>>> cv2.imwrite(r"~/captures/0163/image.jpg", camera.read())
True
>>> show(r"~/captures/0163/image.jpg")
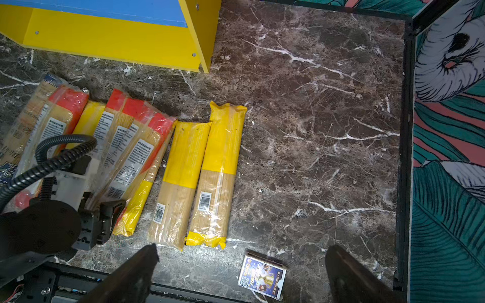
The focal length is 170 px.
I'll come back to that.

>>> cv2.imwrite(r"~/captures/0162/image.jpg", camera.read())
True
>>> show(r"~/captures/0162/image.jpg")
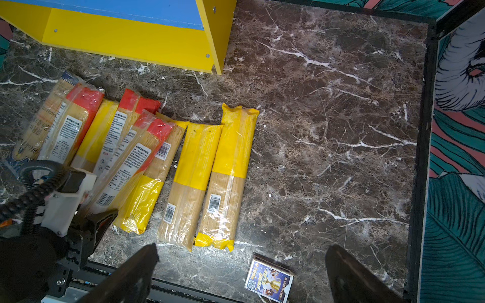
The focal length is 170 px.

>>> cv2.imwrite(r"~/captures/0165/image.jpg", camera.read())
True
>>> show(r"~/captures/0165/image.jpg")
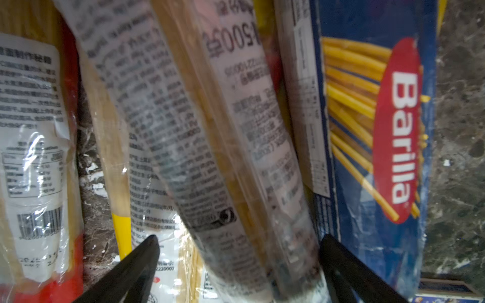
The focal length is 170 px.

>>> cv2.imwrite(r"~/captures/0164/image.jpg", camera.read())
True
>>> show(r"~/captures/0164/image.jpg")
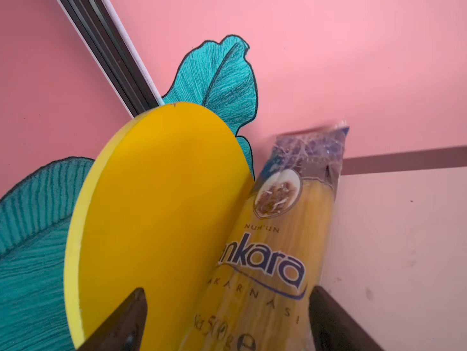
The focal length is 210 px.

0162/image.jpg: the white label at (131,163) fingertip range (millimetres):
361
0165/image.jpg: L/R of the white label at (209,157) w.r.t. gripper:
left
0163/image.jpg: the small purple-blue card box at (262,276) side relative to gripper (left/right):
right
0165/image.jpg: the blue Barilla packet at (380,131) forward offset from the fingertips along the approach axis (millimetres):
8
